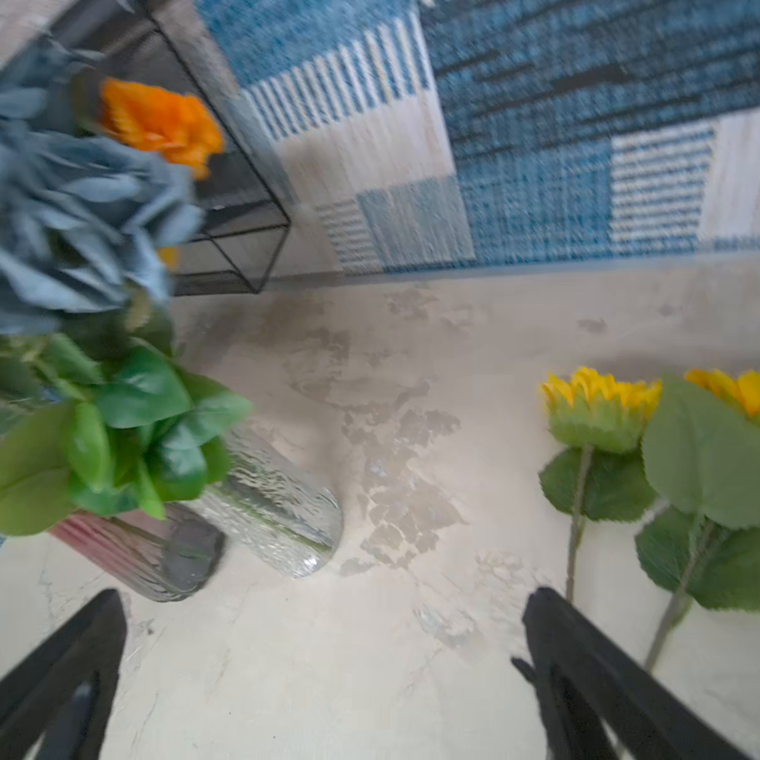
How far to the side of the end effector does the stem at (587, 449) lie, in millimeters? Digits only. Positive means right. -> 195
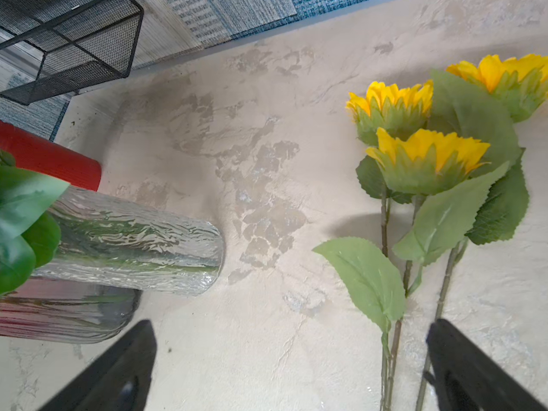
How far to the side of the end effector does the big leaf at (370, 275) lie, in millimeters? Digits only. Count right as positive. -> 64
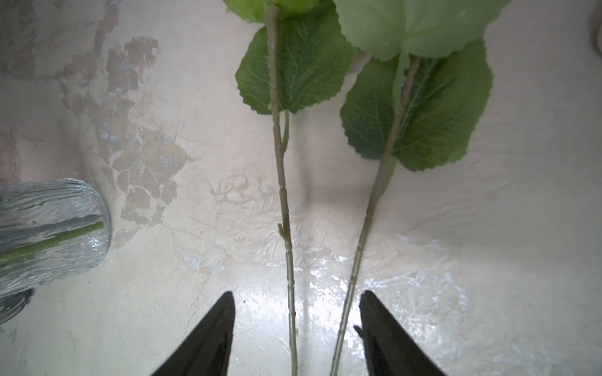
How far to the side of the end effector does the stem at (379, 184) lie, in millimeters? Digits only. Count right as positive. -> 48
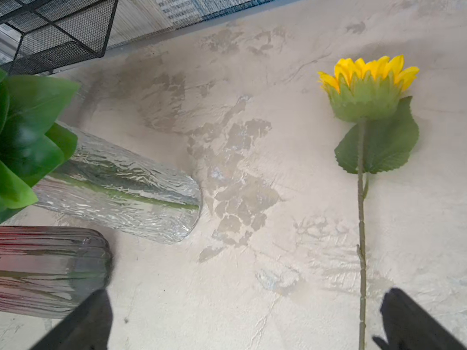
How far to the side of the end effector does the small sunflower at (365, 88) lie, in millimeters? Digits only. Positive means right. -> 105
